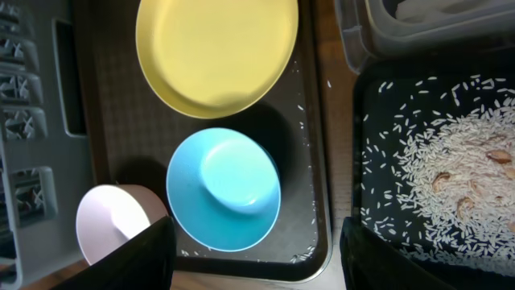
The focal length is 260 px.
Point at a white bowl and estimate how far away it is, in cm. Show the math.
Pixel: (121, 209)
Opposite edges: (77, 236), (147, 189)
Apparent span = √((147 - 77)² + (236 - 189)²) = 84 px
Actual span ≈ 10.6 cm
Distance = focal length · actual span / apparent span = 260 · 10.6 / 84 = 32.8 cm
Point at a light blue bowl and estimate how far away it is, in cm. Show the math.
Pixel: (222, 177)
Opposite edges: (223, 129), (223, 250)
Apparent span = 250 - 129 = 121 px
Actual span ≈ 12.4 cm
Distance = focal length · actual span / apparent span = 260 · 12.4 / 121 = 26.6 cm
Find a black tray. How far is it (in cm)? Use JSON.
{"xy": [138, 130], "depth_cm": 32.9}
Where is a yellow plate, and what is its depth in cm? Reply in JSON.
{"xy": [215, 44], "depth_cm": 28.1}
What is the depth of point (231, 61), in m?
0.276
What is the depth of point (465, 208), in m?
0.221
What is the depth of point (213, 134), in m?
0.269
